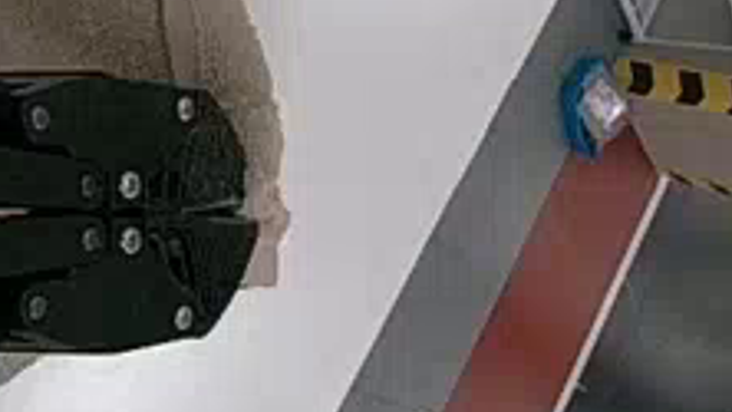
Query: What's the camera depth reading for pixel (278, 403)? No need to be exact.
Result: approx. 592 mm
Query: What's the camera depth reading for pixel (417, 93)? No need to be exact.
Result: approx. 603 mm
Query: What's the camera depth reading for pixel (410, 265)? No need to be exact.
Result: approx. 659 mm
